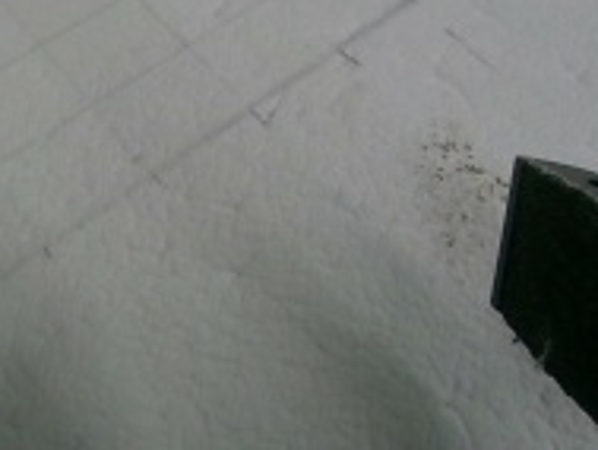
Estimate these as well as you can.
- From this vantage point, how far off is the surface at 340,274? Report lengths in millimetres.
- 121 millimetres.
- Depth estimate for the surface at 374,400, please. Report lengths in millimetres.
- 113 millimetres.
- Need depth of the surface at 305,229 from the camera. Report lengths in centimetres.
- 12 centimetres.
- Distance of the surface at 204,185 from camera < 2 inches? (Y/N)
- N.
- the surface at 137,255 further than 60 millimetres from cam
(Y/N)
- Y.
